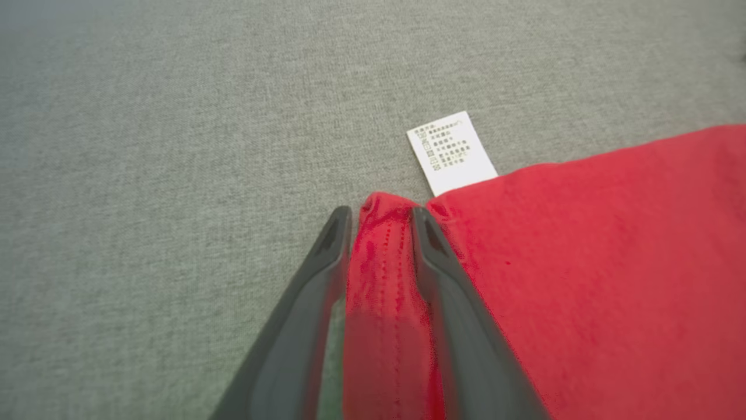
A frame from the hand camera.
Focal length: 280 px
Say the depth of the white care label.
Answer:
approx. 11.3 centimeters
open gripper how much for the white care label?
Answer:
approx. 2.7 centimeters
